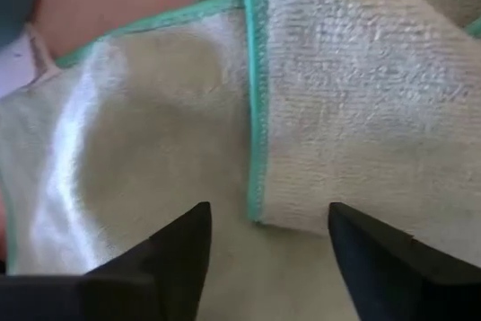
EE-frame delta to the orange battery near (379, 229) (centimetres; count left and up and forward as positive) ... Not in the image
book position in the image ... Book not visible
